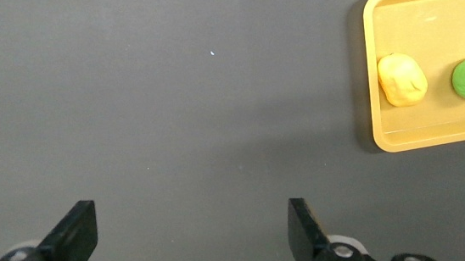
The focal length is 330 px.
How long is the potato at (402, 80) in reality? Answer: 8.5 cm
